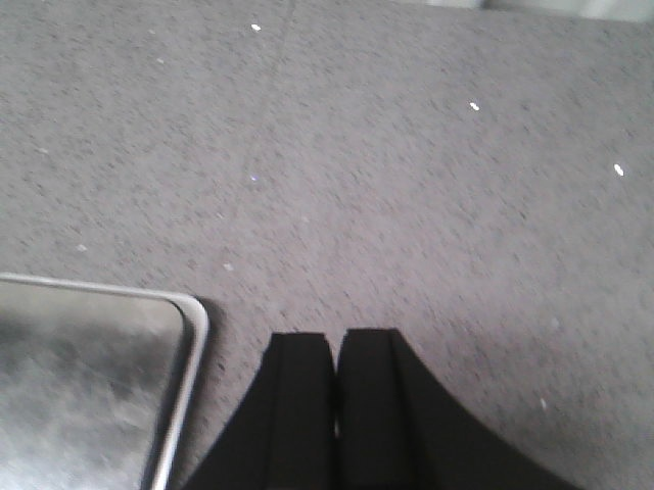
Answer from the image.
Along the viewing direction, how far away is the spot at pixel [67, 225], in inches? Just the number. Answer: 13.8
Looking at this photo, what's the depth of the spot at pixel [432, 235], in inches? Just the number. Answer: 13.7
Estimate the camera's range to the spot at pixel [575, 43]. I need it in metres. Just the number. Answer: 0.432
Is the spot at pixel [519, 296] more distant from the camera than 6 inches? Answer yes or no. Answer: Yes
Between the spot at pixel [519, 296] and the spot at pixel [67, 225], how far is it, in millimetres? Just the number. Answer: 308
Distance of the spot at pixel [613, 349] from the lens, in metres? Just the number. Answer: 0.310
